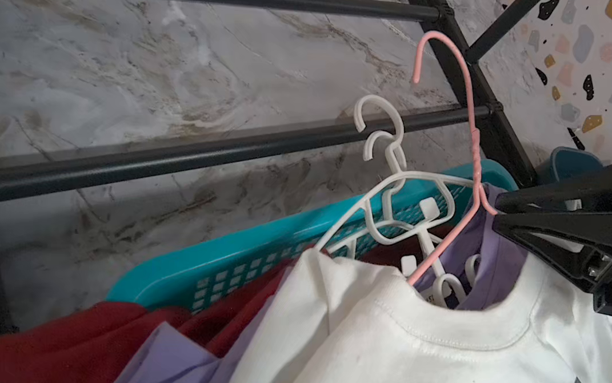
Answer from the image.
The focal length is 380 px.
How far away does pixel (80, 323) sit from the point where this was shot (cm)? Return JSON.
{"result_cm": 19}

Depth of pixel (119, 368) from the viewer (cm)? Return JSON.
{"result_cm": 19}

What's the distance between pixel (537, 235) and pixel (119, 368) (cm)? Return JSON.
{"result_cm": 24}

